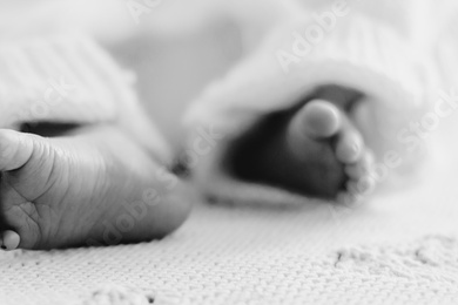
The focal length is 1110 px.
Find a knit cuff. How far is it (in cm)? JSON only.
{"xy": [300, 79], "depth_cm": 30.8}
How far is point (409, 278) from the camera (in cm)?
24.8
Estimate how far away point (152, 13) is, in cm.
34.7
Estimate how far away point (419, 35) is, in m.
0.332
